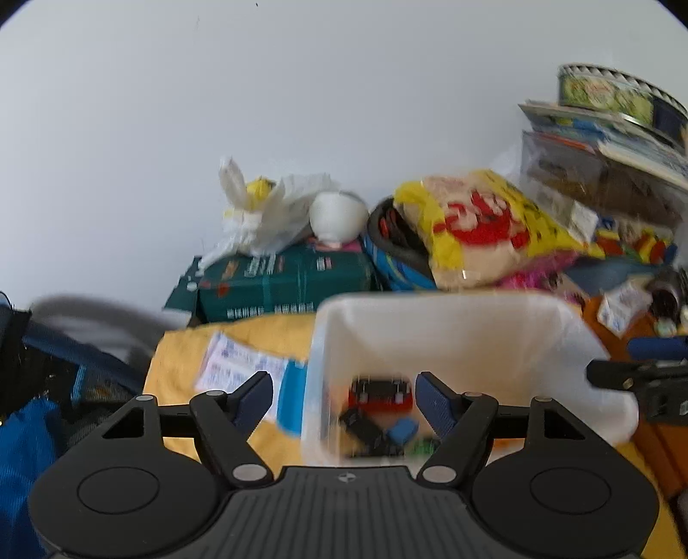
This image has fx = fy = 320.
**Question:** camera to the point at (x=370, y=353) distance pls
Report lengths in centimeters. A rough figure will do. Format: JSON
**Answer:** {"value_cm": 33}

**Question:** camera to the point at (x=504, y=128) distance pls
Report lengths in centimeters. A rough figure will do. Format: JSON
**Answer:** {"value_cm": 51}

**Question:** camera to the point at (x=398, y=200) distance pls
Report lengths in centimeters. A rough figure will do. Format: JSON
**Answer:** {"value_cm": 51}

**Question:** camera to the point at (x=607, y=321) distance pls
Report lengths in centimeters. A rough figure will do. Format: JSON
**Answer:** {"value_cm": 32}

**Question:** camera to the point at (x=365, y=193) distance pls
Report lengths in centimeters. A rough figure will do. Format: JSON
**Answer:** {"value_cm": 58}

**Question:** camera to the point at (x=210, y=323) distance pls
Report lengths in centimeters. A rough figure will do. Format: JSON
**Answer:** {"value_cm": 47}

